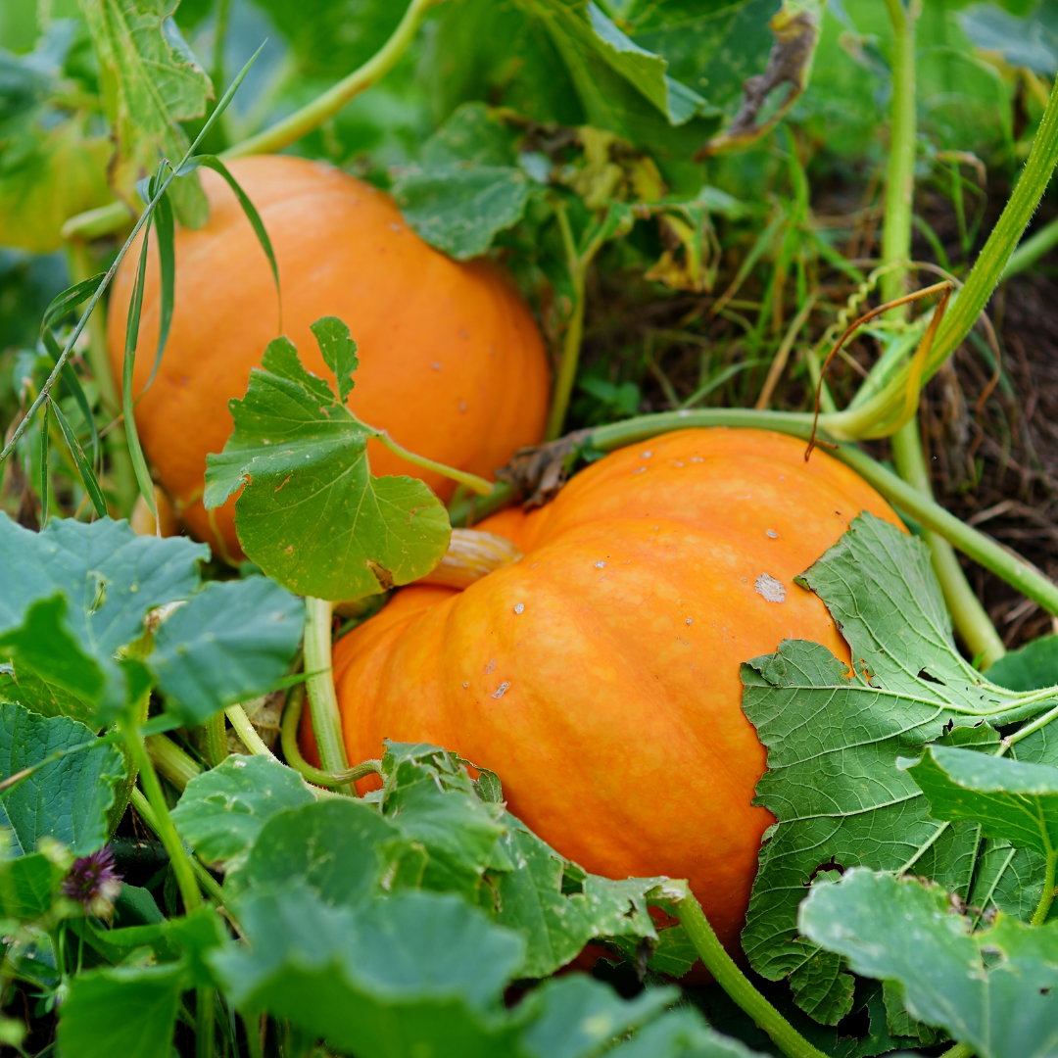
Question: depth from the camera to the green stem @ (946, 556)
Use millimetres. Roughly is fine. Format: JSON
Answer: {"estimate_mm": 897}

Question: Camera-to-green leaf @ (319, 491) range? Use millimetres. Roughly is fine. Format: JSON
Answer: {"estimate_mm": 741}

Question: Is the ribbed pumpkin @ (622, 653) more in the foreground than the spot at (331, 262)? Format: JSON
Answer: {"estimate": true}

